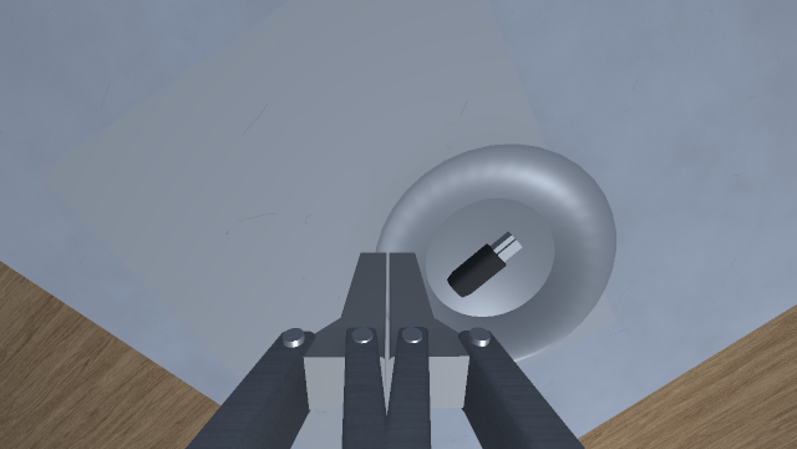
As the gripper's camera sees it, which way, up or down, to aim at the spot at (538, 124)?
Up
State whether the plate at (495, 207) appears left or right of the gripper.
Right
the plug less than 20 centimeters from the end effector fingertips
Yep
Where does the spot at (619, 187) sit, left or right, with respect to the gripper?
Right
How far does the camera sit from the plate, in cm?
20.7 centimeters
